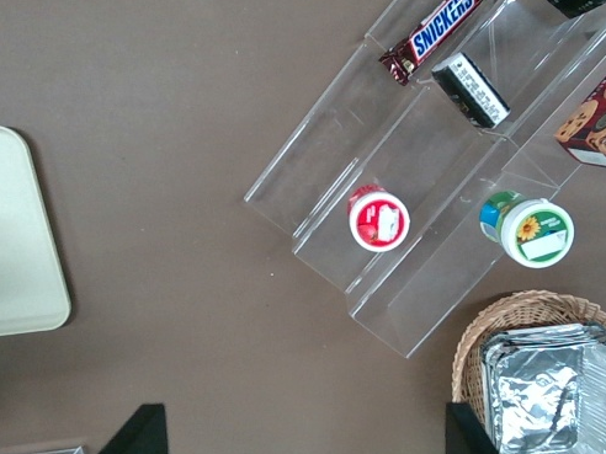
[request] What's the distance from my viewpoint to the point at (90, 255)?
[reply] 61.4 centimetres
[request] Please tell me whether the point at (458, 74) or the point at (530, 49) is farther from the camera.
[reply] the point at (530, 49)
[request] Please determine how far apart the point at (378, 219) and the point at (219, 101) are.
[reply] 26.7 centimetres
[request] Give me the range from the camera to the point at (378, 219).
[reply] 39.9 centimetres
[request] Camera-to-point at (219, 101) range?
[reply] 56.7 centimetres
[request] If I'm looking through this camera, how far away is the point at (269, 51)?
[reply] 55.4 centimetres
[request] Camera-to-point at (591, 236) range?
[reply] 58.7 centimetres
